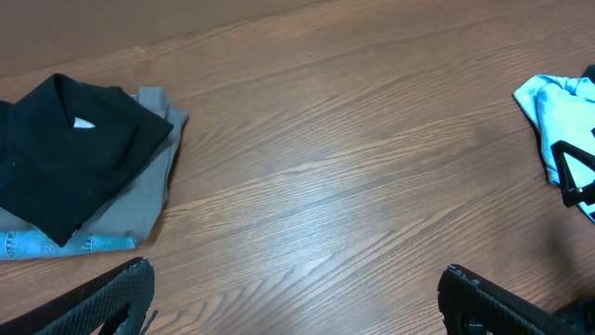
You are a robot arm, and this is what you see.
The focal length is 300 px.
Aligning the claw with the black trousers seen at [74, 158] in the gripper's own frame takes 301 mm left and 93 mm down.
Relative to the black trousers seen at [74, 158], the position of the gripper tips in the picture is lower.
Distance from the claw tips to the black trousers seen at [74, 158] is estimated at 432 mm.
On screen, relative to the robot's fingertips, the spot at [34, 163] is higher.
